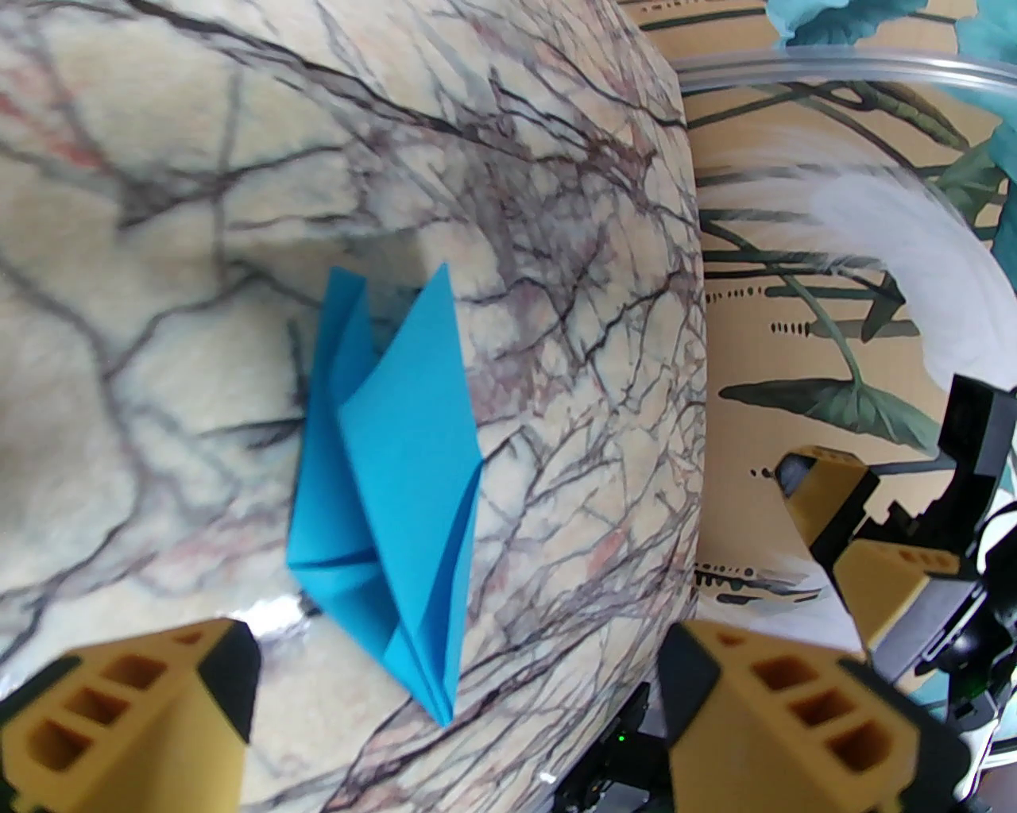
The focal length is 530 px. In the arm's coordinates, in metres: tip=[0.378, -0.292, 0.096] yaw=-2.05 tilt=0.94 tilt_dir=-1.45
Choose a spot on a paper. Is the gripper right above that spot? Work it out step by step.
Paper: at (389, 477)
Where the gripper would land: (223, 540)
Offset right in the picture ~ 0.038 m
Offset up in the picture ~ 0.021 m
Picture right, in the arm's axes = (cos(yaw), sin(yaw)) = (cos(-2.05), sin(-2.05)) = (-0.461, -0.887)
Picture up, in the arm's axes = (-sin(yaw), cos(yaw)) = (0.887, -0.461)
Move = offset right * picture right + offset up * picture up = 0.038 * (-0.461, -0.887) + 0.021 * (0.887, -0.461) = (0.001, -0.043) m
New position = tip + move = (0.378, -0.292) + (0.001, -0.043) = (0.379, -0.335) m
Distance to move = sqrt(0.001**2 + (-0.043)**2) = 0.043 m
Lined up (within 0.02 m)? 0.043 >= 0.02, so no
